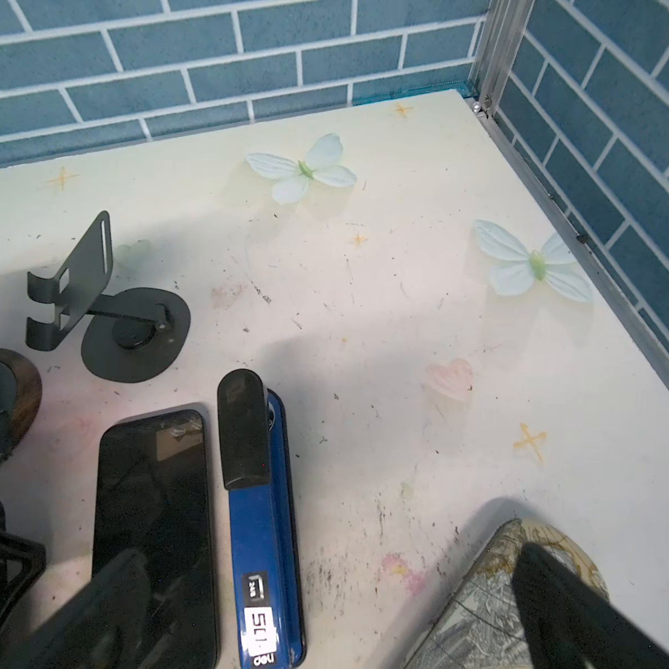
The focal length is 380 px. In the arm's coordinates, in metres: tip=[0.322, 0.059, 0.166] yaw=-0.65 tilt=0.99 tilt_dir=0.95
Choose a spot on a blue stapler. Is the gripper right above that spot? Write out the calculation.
Blue stapler: at (253, 444)
Going straight down, the gripper lands at: (332, 574)
Error right in the picture ≈ -0.041 m
Error up in the picture ≈ 0.058 m
Picture right, in the arm's axes = (cos(yaw), sin(yaw)) = (cos(-0.65), sin(-0.65)) = (0.796, -0.605)
Picture up, in the arm's axes = (-sin(yaw), cos(yaw)) = (0.605, 0.796)
Move = error right × picture right + error up × picture up = -0.041 × (0.796, -0.605) + 0.058 × (0.605, 0.796) = (0.002, 0.071) m
Goal = tip + move = (0.322, 0.059) + (0.002, 0.071) = (0.324, 0.130) m
Distance to move = √(0.002² + 0.071²) = 0.071 m
Lined up (within 0.02 m)? 0.071 ≥ 0.02, so no
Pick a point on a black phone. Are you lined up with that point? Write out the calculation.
Black phone: at (153, 493)
Going straight down, the gripper lands at: (332, 574)
Error right in the picture ≈ -0.115 m
Error up in the picture ≈ 0.043 m
Picture right, in the arm's axes = (cos(yaw), sin(yaw)) = (cos(-0.65), sin(-0.65)) = (0.796, -0.605)
Picture up, in the arm's axes = (-sin(yaw), cos(yaw)) = (0.605, 0.796)
Move = error right × picture right + error up × picture up = -0.115 × (0.796, -0.605) + 0.043 × (0.605, 0.796) = (-0.066, 0.104) m
Goal = tip + move = (0.322, 0.059) + (-0.066, 0.104) = (0.256, 0.163) m
Distance to move = √((-0.066)² + 0.104²) = 0.123 m
Lined up (within 0.02 m)? 0.123 ≥ 0.02, so no
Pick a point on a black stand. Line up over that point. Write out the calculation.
Black stand: at (138, 328)
Going straight down, the gripper lands at: (332, 574)
Error right in the picture ≈ -0.153 m
Error up in the picture ≈ 0.163 m
Picture right, in the arm's axes = (cos(yaw), sin(yaw)) = (cos(-0.65), sin(-0.65)) = (0.796, -0.605)
Picture up, in the arm's axes = (-sin(yaw), cos(yaw)) = (0.605, 0.796)
Move = error right × picture right + error up × picture up = -0.153 × (0.796, -0.605) + 0.163 × (0.605, 0.796) = (-0.023, 0.222) m
Goal = tip + move = (0.322, 0.059) + (-0.023, 0.222) = (0.299, 0.281) m
Distance to move = √((-0.023)² + 0.222²) = 0.223 m
Lined up before the move (within 0.02 m)? 0.223 ≥ 0.02, so no
